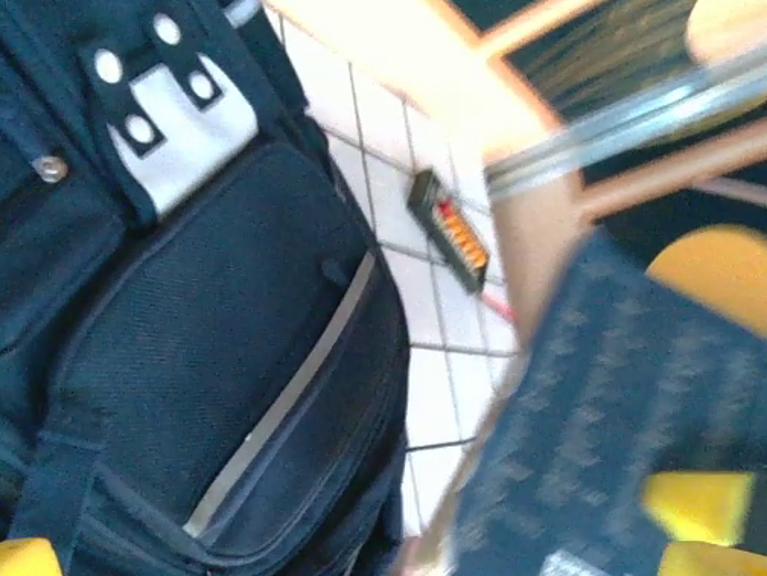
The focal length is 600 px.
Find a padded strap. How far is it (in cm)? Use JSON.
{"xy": [57, 486], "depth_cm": 23.4}
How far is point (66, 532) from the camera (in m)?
0.23
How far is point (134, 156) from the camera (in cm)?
30.8
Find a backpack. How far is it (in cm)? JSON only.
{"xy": [134, 332], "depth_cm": 28.0}
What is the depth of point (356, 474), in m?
0.38
